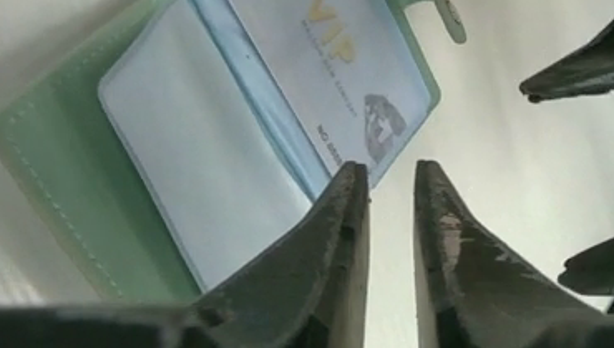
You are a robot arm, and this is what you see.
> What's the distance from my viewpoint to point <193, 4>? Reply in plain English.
Looking through the camera, point <193, 4> is about 20.9cm away.
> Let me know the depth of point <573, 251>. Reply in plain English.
Point <573, 251> has a depth from the camera of 37.3cm.
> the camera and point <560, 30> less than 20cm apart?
No
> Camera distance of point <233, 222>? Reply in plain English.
The estimated depth of point <233, 222> from the camera is 22.1cm.
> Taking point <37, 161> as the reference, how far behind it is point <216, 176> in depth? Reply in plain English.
The front-to-back separation from point <37, 161> back to point <216, 176> is 3.3cm.
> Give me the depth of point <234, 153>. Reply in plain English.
The estimated depth of point <234, 153> from the camera is 22.1cm.
